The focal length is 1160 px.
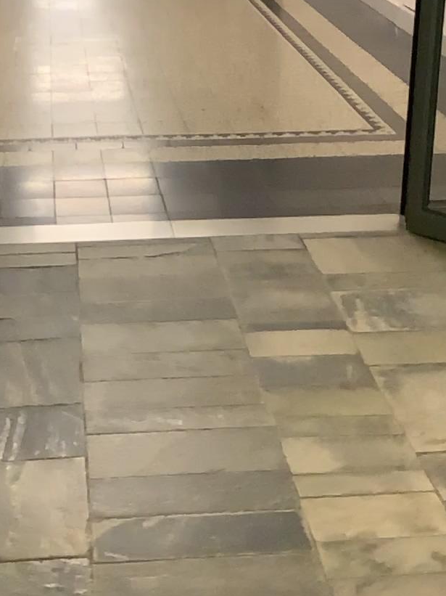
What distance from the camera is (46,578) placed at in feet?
7.58

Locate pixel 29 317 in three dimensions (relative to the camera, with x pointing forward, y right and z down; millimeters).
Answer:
(3313, -555, 57)

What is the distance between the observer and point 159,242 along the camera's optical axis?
3850 millimetres

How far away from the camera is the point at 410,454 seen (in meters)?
2.75

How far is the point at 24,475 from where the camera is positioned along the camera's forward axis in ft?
8.61

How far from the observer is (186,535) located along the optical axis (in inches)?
96.6

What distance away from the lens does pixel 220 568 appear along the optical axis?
7.74 feet

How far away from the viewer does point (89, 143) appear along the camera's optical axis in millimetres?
4769

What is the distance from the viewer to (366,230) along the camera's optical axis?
398 centimetres

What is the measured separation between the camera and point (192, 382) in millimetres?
3015
